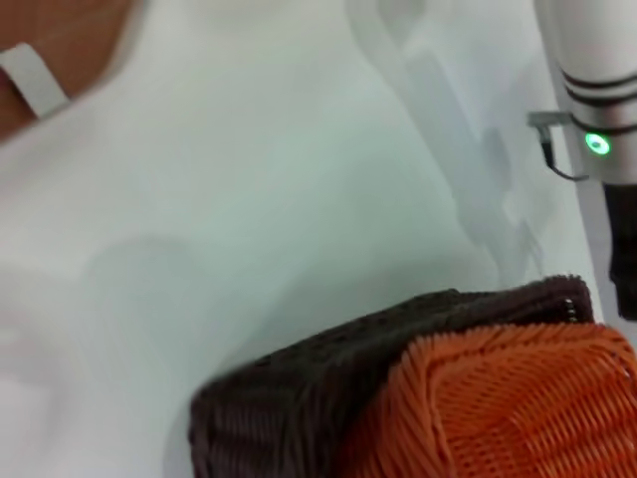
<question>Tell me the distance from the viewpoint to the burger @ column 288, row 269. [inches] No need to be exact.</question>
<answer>not visible</answer>
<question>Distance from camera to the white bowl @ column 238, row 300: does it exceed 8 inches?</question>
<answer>white bowl not visible</answer>
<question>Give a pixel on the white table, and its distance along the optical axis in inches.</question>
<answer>column 249, row 178, 13 inches</answer>
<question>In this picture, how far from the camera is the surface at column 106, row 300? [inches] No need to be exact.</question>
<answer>11</answer>
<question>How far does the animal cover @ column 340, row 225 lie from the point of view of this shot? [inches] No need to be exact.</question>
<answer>animal cover not visible</answer>
